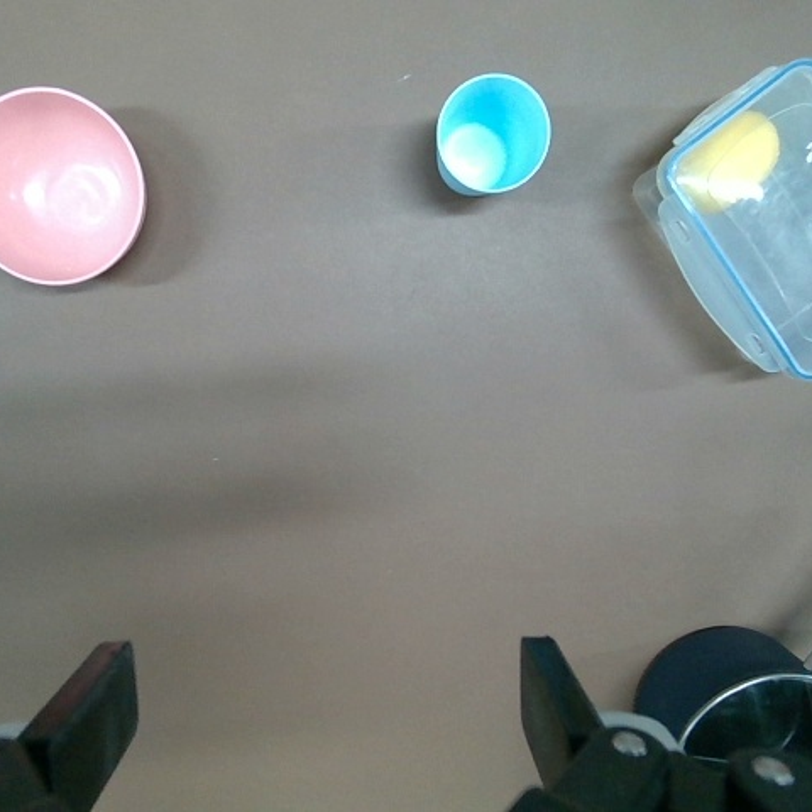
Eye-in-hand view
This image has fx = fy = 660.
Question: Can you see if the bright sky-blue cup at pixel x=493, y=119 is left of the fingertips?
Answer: No.

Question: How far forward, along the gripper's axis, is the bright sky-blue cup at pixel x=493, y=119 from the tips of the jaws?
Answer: Around 36.3 centimetres.

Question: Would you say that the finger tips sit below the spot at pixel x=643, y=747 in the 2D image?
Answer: No.

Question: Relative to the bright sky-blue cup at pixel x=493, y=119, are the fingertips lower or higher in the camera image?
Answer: Lower.

